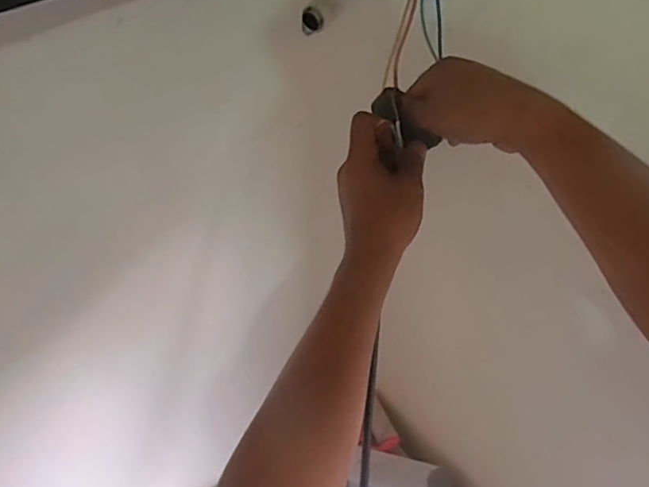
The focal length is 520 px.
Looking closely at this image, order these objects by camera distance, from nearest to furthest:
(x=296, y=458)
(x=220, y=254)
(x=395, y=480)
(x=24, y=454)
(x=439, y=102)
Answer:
(x=296, y=458) → (x=439, y=102) → (x=220, y=254) → (x=24, y=454) → (x=395, y=480)

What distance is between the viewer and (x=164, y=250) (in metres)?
0.69

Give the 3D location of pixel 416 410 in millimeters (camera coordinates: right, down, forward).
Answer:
(169, 304, 947)

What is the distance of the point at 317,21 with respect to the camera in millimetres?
546

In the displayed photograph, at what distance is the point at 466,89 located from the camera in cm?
41.0

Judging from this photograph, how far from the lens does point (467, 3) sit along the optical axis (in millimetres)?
580

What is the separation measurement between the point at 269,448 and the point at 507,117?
301mm

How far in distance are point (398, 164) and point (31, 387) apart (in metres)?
0.68

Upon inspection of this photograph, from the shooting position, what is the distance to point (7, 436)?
0.77m

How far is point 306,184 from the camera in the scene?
0.70m

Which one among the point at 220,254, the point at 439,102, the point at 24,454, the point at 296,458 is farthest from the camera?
the point at 24,454

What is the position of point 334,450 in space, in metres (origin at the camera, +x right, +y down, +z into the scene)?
(0.007, 0.155, 0.390)

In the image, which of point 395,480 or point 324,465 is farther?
point 395,480

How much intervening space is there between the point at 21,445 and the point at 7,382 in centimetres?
9.6

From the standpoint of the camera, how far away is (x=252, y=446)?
0.37 meters

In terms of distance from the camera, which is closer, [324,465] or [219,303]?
[324,465]

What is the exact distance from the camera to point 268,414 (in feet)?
1.28

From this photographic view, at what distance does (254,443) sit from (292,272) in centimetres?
38.2

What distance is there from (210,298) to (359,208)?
0.35m

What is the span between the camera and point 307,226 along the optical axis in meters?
0.72

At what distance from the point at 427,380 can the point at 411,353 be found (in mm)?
52

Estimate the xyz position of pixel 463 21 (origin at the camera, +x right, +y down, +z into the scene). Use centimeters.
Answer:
(16.0, -25.4, 58.7)
